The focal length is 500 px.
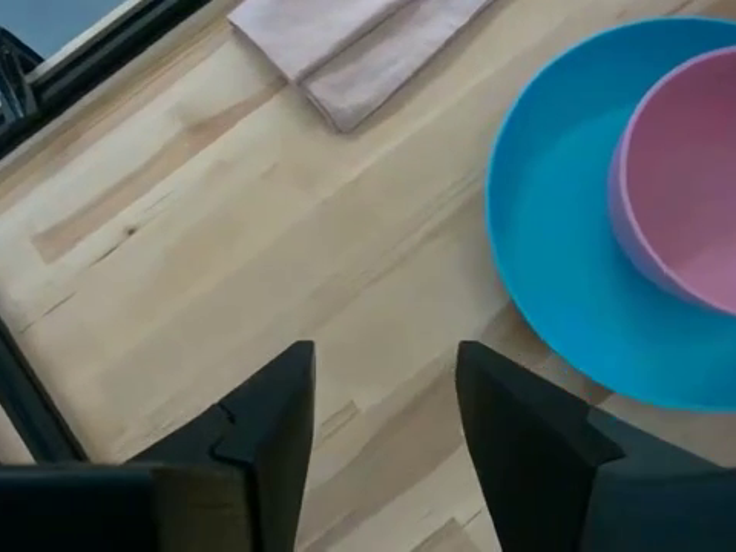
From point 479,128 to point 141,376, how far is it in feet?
0.99

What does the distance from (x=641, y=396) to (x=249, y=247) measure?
0.27 m

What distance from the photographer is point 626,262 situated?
1.125 feet

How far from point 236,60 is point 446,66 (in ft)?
0.52

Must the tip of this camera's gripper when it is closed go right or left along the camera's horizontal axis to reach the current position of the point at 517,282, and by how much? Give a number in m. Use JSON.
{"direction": "right", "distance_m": 0.092}

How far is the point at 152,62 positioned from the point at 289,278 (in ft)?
0.67

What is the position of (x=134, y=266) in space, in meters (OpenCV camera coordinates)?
(-0.173, -0.007, 0.359)

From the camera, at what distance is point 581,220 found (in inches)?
13.77

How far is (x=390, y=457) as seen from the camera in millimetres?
334

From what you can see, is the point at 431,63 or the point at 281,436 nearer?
the point at 281,436

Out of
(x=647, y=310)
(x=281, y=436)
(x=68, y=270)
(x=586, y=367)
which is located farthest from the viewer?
(x=68, y=270)

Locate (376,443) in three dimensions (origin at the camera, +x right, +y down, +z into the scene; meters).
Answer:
(0.005, 0.114, 0.336)

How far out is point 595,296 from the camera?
1.117ft

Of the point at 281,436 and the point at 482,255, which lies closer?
the point at 281,436

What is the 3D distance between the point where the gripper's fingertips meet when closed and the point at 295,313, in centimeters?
24.8

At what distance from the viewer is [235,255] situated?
14.08 inches

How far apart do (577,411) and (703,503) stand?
0.095ft

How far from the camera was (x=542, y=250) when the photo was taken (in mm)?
345

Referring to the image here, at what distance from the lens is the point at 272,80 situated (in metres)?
0.37

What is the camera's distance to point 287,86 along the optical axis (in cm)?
37.2

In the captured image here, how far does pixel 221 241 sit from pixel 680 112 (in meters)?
0.31

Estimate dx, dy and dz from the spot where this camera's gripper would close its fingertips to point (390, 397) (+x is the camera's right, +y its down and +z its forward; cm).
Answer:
(0.9, 6.3, 23.0)

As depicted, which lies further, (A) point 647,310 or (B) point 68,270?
(B) point 68,270

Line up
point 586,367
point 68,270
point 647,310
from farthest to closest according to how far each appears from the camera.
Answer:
point 68,270, point 647,310, point 586,367

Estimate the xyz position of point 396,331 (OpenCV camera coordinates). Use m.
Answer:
(0.019, 0.039, 0.346)

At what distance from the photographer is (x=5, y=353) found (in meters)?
0.34

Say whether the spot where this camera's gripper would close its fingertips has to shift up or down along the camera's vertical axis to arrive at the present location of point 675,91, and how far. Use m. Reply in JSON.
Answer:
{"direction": "up", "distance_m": 0.124}
